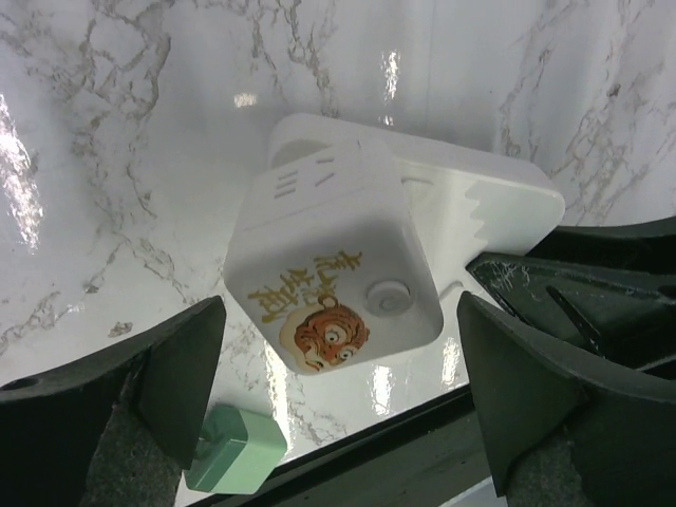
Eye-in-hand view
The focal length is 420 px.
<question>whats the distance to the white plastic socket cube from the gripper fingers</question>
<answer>approx. 4.6 cm</answer>
